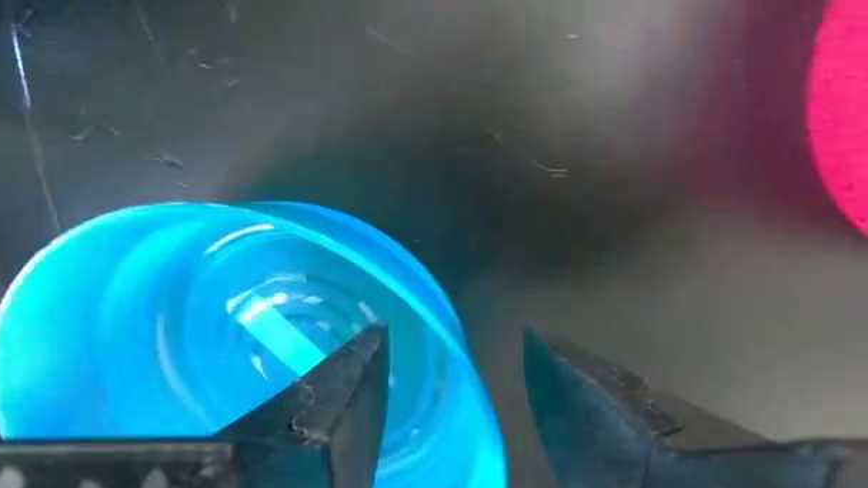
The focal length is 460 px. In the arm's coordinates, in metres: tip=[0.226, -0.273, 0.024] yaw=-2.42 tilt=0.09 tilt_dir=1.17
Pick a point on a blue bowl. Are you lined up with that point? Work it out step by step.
Blue bowl: at (187, 301)
Going straight down, the gripper lands at: (458, 291)
Gap right in the image ≈ -0.081 m
Gap up in the image ≈ -0.004 m
Image right, in the arm's axes = (cos(yaw), sin(yaw)) = (cos(-2.42), sin(-2.42)) = (-0.751, -0.661)
Image up, in the arm's axes = (-sin(yaw), cos(yaw)) = (0.661, -0.751)
Move = gap right · image right + gap up · image up = -0.081 · (-0.751, -0.661) + (-0.004) · (0.661, -0.751) = (0.058, 0.057) m
Target = tip + move = (0.226, -0.273) + (0.058, 0.057) = (0.284, -0.216) m
Length of the move = √(0.058² + 0.057²) = 0.081 m
Lined up (within 0.02 m)? 0.081 ≥ 0.02, so no
